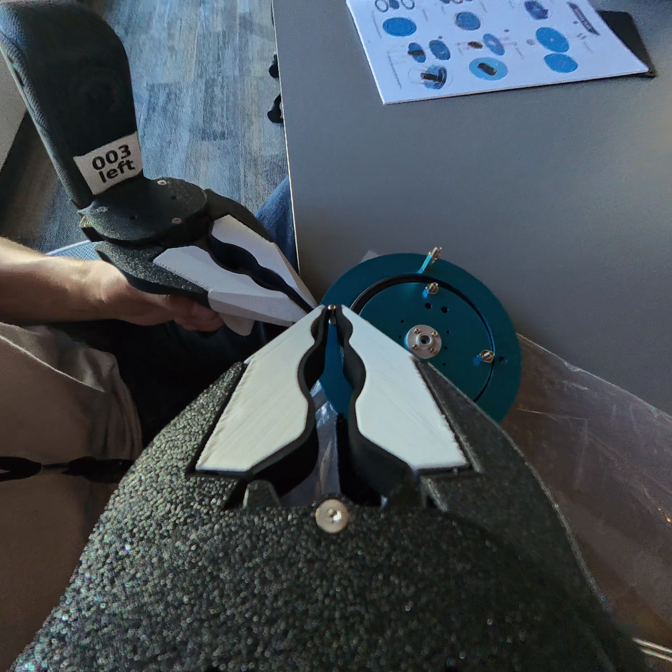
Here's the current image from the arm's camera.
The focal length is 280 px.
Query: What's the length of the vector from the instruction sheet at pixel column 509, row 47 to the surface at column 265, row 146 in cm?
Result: 131.6 centimeters
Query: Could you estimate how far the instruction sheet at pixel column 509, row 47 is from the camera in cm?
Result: 31.4 centimeters
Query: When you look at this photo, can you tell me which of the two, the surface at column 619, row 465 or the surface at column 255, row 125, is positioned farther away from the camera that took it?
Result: The surface at column 255, row 125
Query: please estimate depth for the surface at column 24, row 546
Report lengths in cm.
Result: 16.6 centimeters
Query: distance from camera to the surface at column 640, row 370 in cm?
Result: 18.4 centimeters
